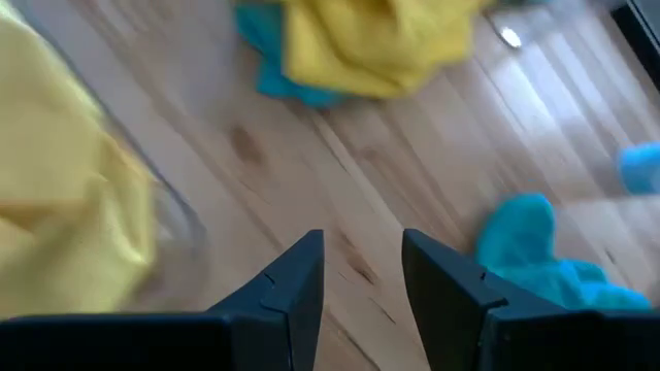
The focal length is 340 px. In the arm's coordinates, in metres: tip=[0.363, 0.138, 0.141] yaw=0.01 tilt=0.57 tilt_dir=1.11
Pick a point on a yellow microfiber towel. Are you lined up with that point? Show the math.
Yellow microfiber towel: pixel (369, 45)
Where the gripper would land: (294, 238)
Error right in the image ≈ 0.039 m
Error up in the image ≈ 0.130 m
Image right, in the arm's axes = (cos(yaw), sin(yaw)) = (cos(0.01), sin(0.01)) = (1.000, 0.010)
Image up, in the arm's axes = (-sin(yaw), cos(yaw)) = (-0.010, 1.000)
Move = error right · image right + error up · image up = 0.039 · (1.000, 0.010) + 0.130 · (-0.010, 1.000) = (0.038, 0.130) m
Target = tip + move = (0.363, 0.138) + (0.038, 0.130) = (0.401, 0.268) m
Distance to move = √(0.038² + 0.130²) = 0.135 m
Lined up (within 0.02 m)? 0.135 ≥ 0.02, so no
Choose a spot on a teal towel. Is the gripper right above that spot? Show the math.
Teal towel: pixel (567, 281)
Where the gripper would land: (294, 238)
Error right in the image ≈ 0.242 m
Error up in the image ≈ -0.039 m
Image right, in the arm's axes = (cos(yaw), sin(yaw)) = (cos(0.01), sin(0.01)) = (1.000, 0.010)
Image up, in the arm's axes = (-sin(yaw), cos(yaw)) = (-0.010, 1.000)
Move = error right · image right + error up · image up = 0.242 · (1.000, 0.010) + (-0.039) · (-0.010, 1.000) = (0.242, -0.037) m
Target = tip + move = (0.363, 0.138) + (0.242, -0.037) = (0.605, 0.101) m
Distance to move = √(0.242² + (-0.037)²) = 0.245 m
Lined up (within 0.02 m)? 0.245 ≥ 0.02, so no
